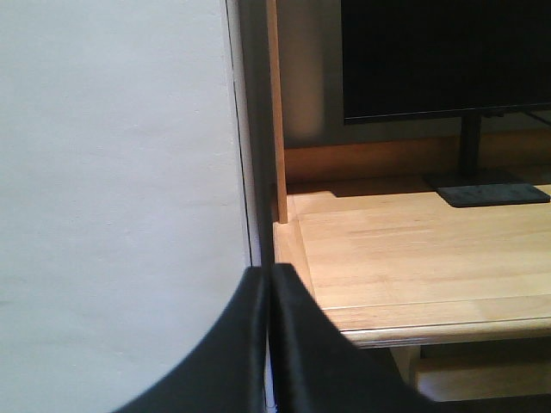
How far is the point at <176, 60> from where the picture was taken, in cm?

66.3 cm

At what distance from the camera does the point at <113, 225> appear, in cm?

75.2 cm

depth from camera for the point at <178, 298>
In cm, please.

80.0 cm

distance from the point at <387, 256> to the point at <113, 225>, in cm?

46.6 cm

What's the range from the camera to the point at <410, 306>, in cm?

50.1 cm

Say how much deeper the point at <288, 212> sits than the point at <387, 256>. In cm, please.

18.7 cm

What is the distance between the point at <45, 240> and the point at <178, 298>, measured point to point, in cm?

25.9 cm

